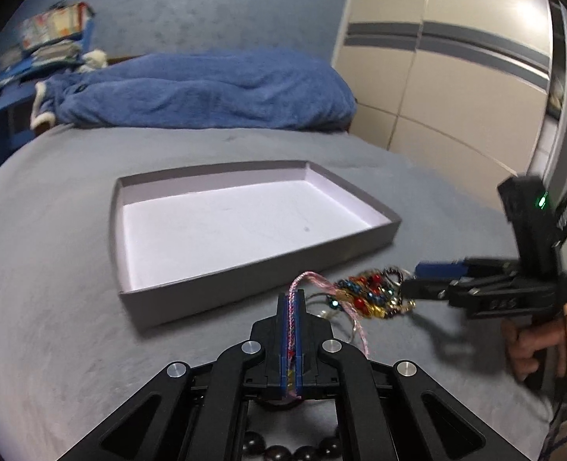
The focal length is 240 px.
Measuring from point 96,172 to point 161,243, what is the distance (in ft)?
0.90

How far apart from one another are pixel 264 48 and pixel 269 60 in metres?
0.71

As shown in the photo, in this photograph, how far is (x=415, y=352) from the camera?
14.8 cm

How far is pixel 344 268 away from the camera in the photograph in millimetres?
224

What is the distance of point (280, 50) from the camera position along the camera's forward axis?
3.390 ft

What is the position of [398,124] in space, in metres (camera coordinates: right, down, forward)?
(0.745, -0.708, 1.340)

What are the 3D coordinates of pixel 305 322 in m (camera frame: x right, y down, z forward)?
(0.009, 0.037, 0.092)

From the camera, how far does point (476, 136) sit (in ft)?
2.93

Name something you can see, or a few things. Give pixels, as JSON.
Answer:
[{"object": "pink braided cord bracelet", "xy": [291, 315]}]

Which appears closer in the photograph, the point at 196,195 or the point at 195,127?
the point at 196,195

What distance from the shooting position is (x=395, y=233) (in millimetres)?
270

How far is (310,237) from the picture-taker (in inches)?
10.17

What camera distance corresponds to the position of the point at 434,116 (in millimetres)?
1096

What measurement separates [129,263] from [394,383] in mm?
204

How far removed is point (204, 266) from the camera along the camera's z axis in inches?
7.56

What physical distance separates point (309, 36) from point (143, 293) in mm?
2140

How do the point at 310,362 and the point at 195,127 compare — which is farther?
the point at 195,127

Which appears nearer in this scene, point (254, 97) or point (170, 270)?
point (170, 270)
